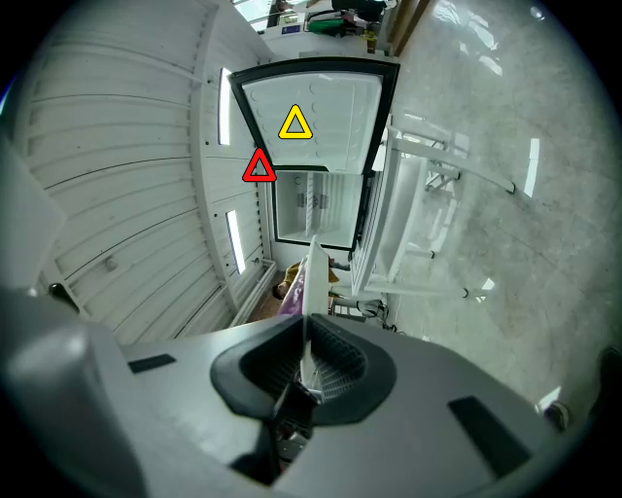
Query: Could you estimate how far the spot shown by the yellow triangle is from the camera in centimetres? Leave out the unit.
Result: 39.3
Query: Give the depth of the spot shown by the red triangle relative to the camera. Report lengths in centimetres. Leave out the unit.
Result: 315.9
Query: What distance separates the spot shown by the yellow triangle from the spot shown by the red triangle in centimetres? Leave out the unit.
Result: 337.2
